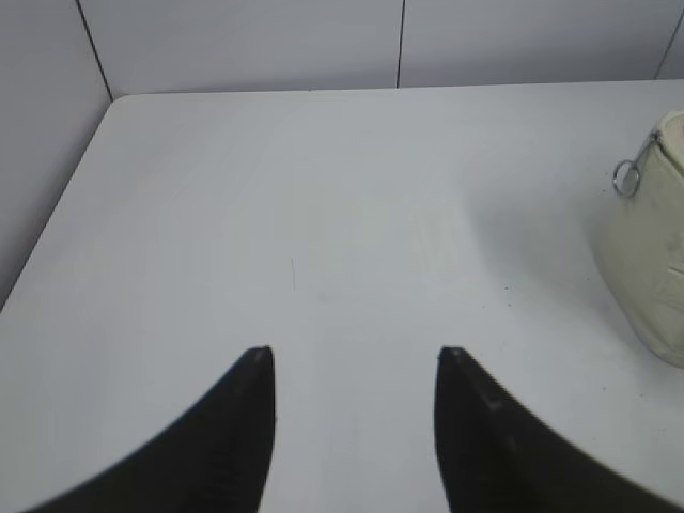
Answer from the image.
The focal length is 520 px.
1. Quick one: the spot at <158, 419> or the spot at <20, 327>, which is farther out from the camera? Answer in a sentence.
My answer is the spot at <20, 327>.
2. When you look at this picture and think about how far things are from the camera, which would you say is nearer, the spot at <71, 432> or the spot at <250, 110>? Tell me briefly.
Closer: the spot at <71, 432>
3. Identify whichever of the spot at <176, 142> and the spot at <224, 448> lies farther from the camera. Answer in a sentence.
The spot at <176, 142> is further away.
4. Under 0.8 m from the camera, the spot at <510, 174>?
yes
